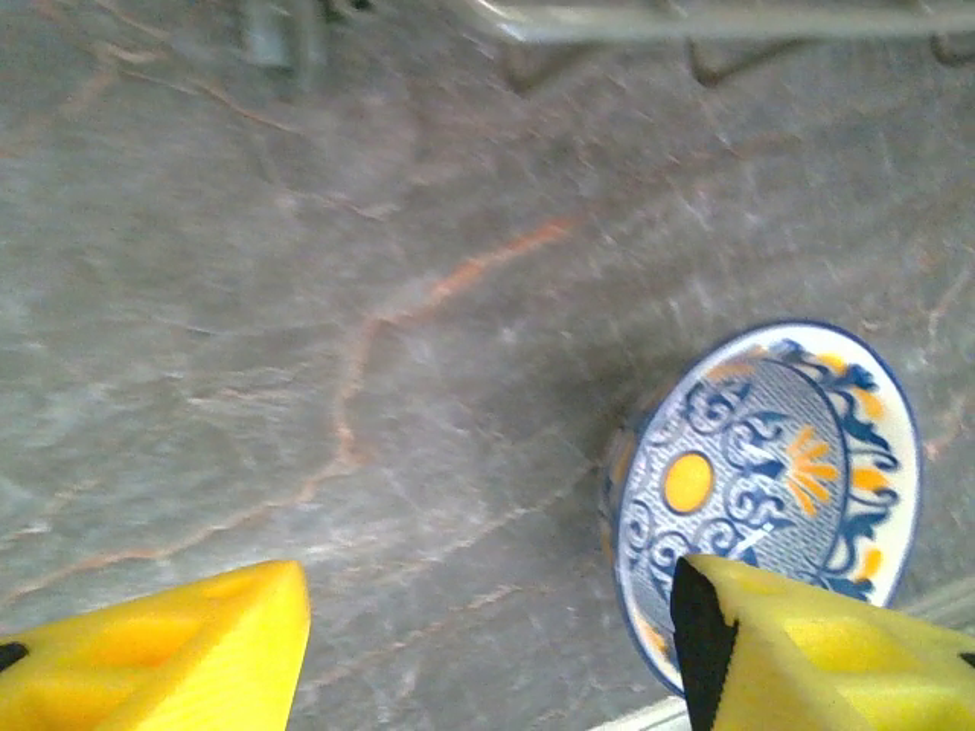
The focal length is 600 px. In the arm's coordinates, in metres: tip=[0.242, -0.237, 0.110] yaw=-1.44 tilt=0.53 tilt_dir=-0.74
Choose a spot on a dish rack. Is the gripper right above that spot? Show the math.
Dish rack: pixel (282, 29)
Going straight down, the gripper lands at: (358, 446)
Error right in the image ≈ -0.017 m
Error up in the image ≈ 0.119 m
Image right, in the arm's axes = (cos(yaw), sin(yaw)) = (cos(-1.44), sin(-1.44)) = (0.130, -0.991)
Image up, in the arm's axes = (-sin(yaw), cos(yaw)) = (0.991, 0.130)
Move = error right * image right + error up * image up = -0.017 * (0.130, -0.991) + 0.119 * (0.991, 0.130) = (0.116, 0.032) m
Goal = tip + move = (0.242, -0.237) + (0.116, 0.032) = (0.358, -0.205) m
Length of the move = sqrt(0.116^2 + 0.032^2) = 0.120 m
Lined up (within 0.02 m)? 0.120 >= 0.02, so no
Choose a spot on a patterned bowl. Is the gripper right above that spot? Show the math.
Patterned bowl: pixel (777, 460)
Going straight down, the gripper lands at: (358, 446)
Error right in the image ≈ 0.153 m
Error up in the image ≈ -0.018 m
Image right, in the arm's axes = (cos(yaw), sin(yaw)) = (cos(-1.44), sin(-1.44)) = (0.130, -0.991)
Image up, in the arm's axes = (-sin(yaw), cos(yaw)) = (0.991, 0.130)
Move = error right * image right + error up * image up = 0.153 * (0.130, -0.991) + (-0.018) * (0.991, 0.130) = (0.002, -0.154) m
Goal = tip + move = (0.242, -0.237) + (0.002, -0.154) = (0.244, -0.391) m
Length of the move = sqrt(0.002^2 + (-0.154)^2) = 0.154 m
Lined up (within 0.02 m)? 0.154 >= 0.02, so no
